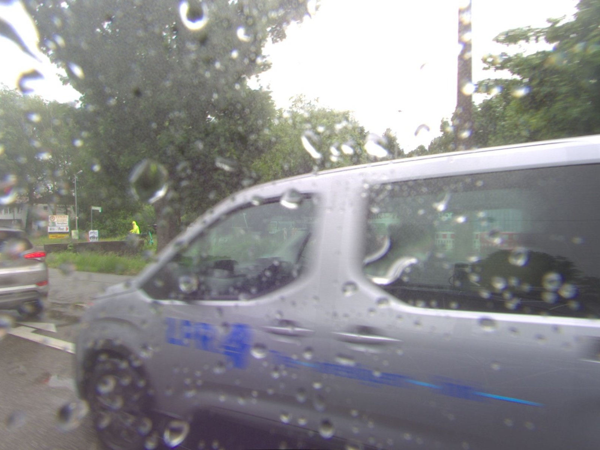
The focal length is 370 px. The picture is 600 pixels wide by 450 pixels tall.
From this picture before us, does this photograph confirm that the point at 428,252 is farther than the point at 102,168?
No

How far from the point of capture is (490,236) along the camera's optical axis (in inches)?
55.2

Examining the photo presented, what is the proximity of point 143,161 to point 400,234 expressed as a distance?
33.1 ft

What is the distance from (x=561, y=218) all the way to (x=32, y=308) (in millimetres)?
7337

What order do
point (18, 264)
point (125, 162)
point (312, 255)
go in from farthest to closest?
point (125, 162) > point (18, 264) > point (312, 255)

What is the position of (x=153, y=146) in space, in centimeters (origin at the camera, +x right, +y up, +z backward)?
(-420, 216, -1044)

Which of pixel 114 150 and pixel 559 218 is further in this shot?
pixel 114 150

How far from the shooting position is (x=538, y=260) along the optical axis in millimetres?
1316

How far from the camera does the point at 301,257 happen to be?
70.0 inches

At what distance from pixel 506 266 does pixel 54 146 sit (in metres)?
54.8

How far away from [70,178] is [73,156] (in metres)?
3.62

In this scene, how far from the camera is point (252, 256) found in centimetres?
202

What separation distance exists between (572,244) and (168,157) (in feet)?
34.8

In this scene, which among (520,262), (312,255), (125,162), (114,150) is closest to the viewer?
(520,262)

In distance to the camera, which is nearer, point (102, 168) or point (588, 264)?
point (588, 264)

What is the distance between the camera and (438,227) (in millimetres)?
1470

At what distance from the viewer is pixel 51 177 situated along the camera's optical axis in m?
45.9

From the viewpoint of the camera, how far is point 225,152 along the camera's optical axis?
1047 centimetres

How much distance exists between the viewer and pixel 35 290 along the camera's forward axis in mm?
6027

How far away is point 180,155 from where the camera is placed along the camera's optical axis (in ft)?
34.7

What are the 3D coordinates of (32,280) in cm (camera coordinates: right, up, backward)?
(-455, -91, -606)

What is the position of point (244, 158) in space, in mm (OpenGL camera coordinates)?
(-1631, 1862, -10730)

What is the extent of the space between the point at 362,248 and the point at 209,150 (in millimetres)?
9286
